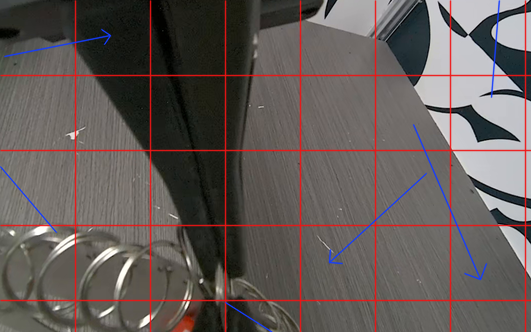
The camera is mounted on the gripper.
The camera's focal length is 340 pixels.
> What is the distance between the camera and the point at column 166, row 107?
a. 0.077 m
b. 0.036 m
a.
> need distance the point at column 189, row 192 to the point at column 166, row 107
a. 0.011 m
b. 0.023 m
b.
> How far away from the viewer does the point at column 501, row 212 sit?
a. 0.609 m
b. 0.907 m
a.
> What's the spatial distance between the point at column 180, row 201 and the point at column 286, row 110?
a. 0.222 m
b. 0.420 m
b.
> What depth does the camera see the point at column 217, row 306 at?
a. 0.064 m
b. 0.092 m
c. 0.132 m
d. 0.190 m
b.
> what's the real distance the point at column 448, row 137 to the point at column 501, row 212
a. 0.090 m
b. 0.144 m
b.
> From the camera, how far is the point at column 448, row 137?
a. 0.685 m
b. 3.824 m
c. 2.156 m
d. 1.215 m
a.
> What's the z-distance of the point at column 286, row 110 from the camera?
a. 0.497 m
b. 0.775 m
a.
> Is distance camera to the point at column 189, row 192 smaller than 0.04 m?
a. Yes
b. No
b.
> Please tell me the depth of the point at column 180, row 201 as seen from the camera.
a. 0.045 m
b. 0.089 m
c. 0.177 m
b.
